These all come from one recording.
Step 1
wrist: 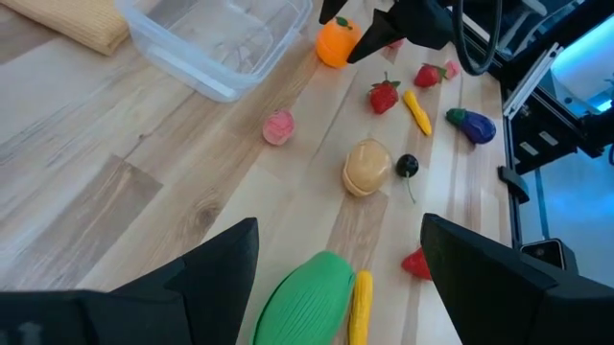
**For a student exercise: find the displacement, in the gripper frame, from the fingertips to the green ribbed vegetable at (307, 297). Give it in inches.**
Left: 0.5 in / down: 3.2 in / forward: 2.3 in

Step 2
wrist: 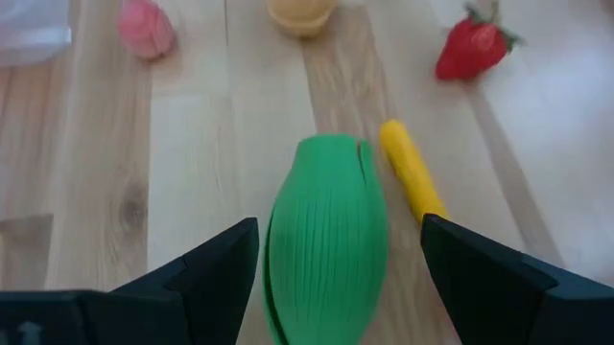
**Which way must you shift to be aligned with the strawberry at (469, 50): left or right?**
Right

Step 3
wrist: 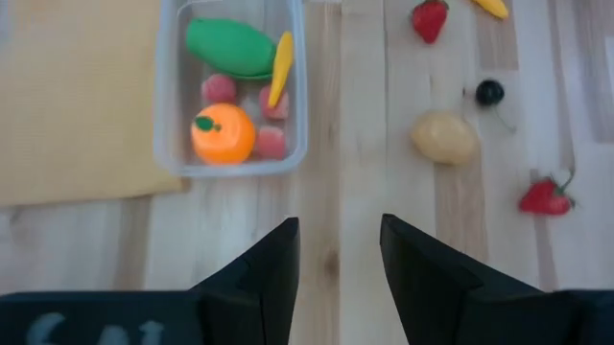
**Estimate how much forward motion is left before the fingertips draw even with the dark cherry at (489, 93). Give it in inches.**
Around 7.7 in

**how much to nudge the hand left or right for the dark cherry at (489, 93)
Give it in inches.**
Right: 6.1 in

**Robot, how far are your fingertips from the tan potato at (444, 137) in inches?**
Around 7.5 in

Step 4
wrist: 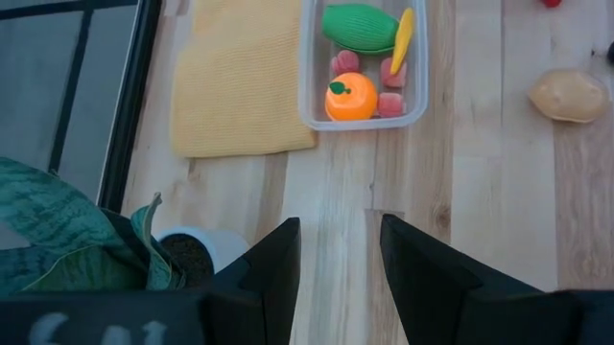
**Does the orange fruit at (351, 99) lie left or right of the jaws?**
Right

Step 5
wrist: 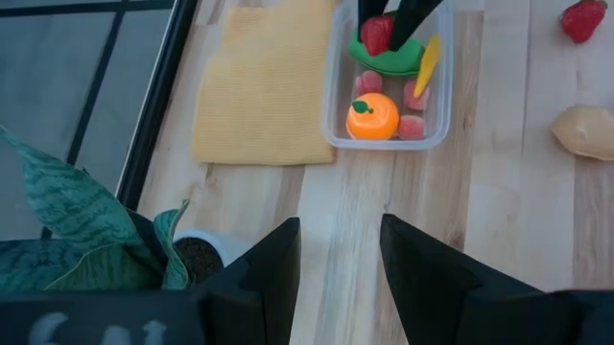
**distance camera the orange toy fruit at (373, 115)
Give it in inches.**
Around 12.0 in

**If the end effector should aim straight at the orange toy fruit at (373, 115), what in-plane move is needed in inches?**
Right: 2.0 in / up: 0.3 in

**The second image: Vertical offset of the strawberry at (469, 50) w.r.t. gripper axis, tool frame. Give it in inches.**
Up: 2.5 in

